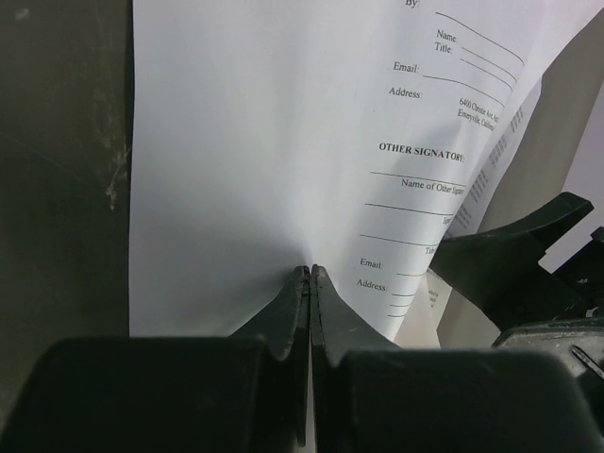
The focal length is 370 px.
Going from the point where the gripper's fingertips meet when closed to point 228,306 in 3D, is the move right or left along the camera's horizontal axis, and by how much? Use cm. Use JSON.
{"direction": "left", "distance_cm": 2.9}

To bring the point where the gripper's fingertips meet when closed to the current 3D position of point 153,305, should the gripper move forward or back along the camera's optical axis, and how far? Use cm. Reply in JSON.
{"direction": "back", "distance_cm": 4.1}

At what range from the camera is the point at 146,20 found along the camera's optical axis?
0.082 meters

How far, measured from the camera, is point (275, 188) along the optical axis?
5.06 inches

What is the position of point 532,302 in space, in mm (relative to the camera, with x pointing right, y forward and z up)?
(150, 242, -50)

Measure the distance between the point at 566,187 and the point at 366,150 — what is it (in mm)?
563

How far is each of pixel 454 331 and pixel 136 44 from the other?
13.78 inches

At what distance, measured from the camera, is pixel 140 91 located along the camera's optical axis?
0.086 meters

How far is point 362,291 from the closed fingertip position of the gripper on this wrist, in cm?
5.2

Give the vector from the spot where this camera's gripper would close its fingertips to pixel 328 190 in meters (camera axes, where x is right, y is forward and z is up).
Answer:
(0.008, 0.000, 0.034)

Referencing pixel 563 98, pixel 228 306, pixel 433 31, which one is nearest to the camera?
pixel 228 306

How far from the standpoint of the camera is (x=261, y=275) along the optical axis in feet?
0.449

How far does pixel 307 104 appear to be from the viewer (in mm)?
127

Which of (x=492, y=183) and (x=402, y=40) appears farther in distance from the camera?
(x=492, y=183)

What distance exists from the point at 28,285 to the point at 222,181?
0.055 m

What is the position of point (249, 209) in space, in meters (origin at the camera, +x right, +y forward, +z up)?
(-0.019, 0.123, 0.006)

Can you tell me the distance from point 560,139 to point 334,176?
0.406 m

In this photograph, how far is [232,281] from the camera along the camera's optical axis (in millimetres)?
128

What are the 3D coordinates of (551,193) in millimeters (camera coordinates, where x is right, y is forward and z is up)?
(334, 498, 45)

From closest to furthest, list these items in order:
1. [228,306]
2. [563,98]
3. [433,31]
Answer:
1. [228,306]
2. [433,31]
3. [563,98]

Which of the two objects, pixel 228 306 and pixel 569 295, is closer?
pixel 228 306

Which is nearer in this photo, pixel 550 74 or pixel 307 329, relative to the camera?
pixel 307 329

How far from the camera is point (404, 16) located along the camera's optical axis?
0.144 meters

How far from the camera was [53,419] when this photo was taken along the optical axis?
30 millimetres

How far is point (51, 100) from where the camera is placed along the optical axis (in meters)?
0.074

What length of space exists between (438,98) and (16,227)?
0.171m

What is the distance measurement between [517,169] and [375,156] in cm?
23.1
